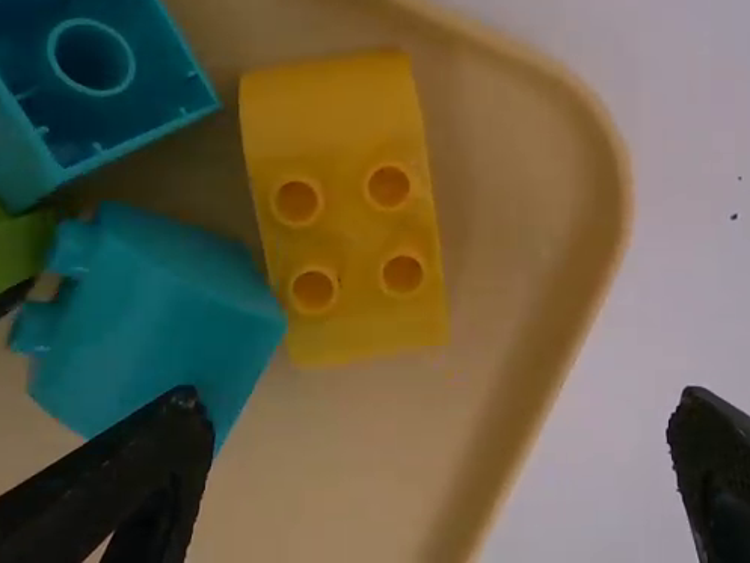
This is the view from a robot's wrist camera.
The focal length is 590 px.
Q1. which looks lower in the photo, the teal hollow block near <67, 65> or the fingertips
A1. the fingertips

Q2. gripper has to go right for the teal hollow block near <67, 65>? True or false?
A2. false

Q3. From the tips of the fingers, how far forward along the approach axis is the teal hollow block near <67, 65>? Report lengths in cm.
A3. 2.9 cm

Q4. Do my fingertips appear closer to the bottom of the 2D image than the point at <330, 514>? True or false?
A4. false

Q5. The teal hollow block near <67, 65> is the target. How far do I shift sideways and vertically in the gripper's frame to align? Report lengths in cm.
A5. left: 6.3 cm, then up: 5.1 cm

